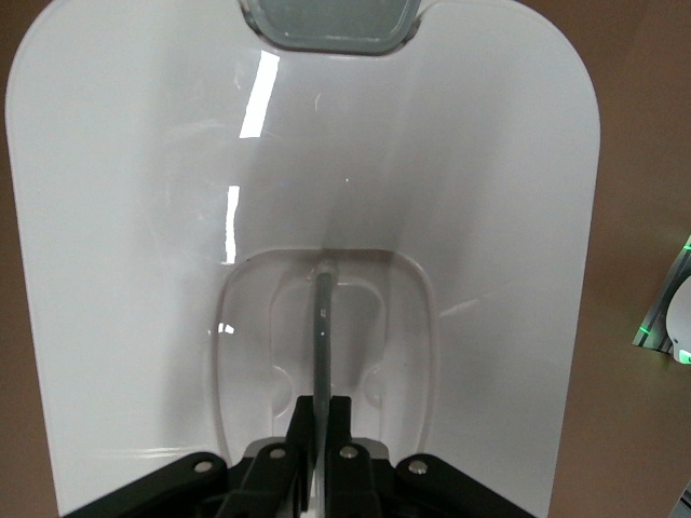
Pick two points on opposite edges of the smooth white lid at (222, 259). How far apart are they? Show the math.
Actual size ~ 25.3 cm
Edge pixels: (23, 259), (585, 259)
Size in pixels = 585 - 23 = 562 px
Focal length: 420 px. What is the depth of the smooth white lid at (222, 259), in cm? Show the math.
Distance from the camera = focal length * actual size / size in pixels = 420 * 25.3 / 562 = 18.9 cm
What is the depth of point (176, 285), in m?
0.189
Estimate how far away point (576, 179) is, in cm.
19.6
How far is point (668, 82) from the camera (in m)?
0.380
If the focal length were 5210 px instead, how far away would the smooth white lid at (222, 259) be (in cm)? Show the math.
Distance from the camera = focal length * actual size / size in pixels = 5210 * 25.3 / 562 = 234.5 cm
